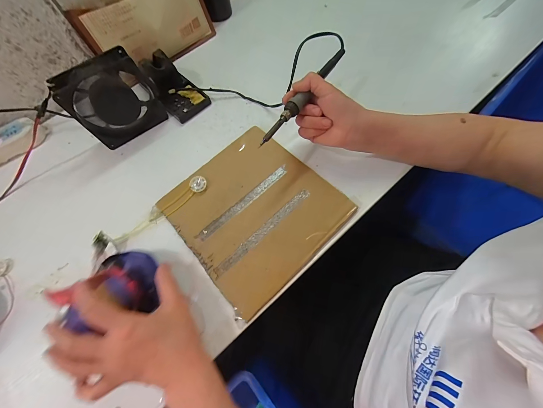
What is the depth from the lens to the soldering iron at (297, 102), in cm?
32.7
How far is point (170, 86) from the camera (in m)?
0.392
